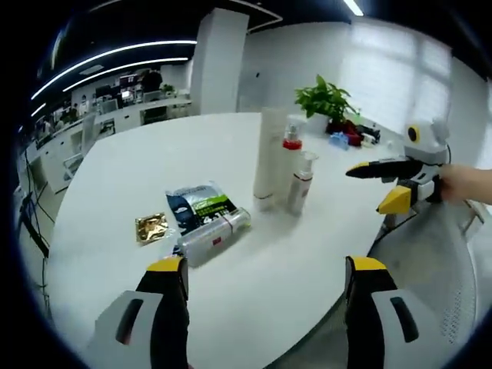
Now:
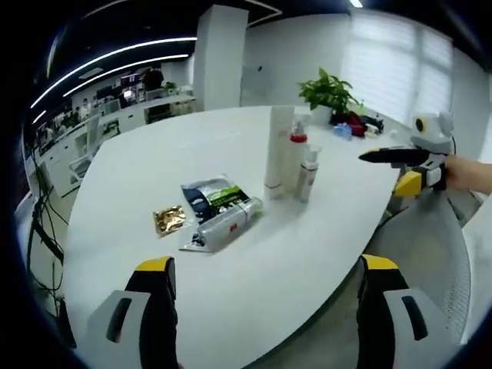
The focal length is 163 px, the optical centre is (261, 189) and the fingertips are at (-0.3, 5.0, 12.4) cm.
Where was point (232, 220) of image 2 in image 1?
[215, 233]
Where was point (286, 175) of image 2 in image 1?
[277, 185]
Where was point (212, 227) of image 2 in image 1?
[193, 240]
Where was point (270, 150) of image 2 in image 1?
[261, 158]
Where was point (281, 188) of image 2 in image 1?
[272, 199]
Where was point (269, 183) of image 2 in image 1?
[258, 193]
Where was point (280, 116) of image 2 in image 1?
[272, 120]
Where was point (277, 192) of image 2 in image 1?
[267, 204]
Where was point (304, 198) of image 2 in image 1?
[296, 211]
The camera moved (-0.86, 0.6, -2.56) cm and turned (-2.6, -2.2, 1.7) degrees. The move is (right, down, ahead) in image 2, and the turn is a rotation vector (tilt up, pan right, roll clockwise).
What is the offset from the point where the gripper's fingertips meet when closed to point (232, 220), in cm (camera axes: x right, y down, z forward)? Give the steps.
Same point in image 1: (215, 233)
Lens distortion: small
Corrected for the turn = (215, 233) rotated by (2.6, 2.2, -1.7) degrees = (223, 226)
Shift in x = 223 - 232 = -9 px, too small to triangulate
Depth by eye ≈ 25.3 cm
Right of the camera ≈ -4.7 cm
Down from the camera ≈ 4.9 cm
Offset = (right, down, depth) - fingertips = (-4.7, 4.9, 25.3) - (-0.3, 5.0, 12.4) = (-4.4, -0.1, 12.9) cm
If I closed now, would that point be between the fingertips? no
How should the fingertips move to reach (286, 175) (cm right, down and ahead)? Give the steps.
Same point in image 1: (277, 185)
Lens distortion: small
Corrected for the turn = (277, 185) rotated by (2.6, 2.2, -1.7) degrees = (283, 177)
Shift in x = 283 - 286 = -3 px, too small to triangulate
Depth by eye ≈ 33.5 cm
Right of the camera = (x - centre x) * depth / focal length = (286 - 261) * 33.5 / 163 = 5.1 cm
Down from the camera = (y - centre y) * depth / focal length = (175 - 189) * 33.5 / 163 = -2.9 cm
Offset = (right, down, depth) - fingertips = (5.1, -2.9, 33.5) - (-0.3, 5.0, 12.4) = (5.4, -7.9, 21.1) cm
If I closed now, would that point be between the fingertips? no
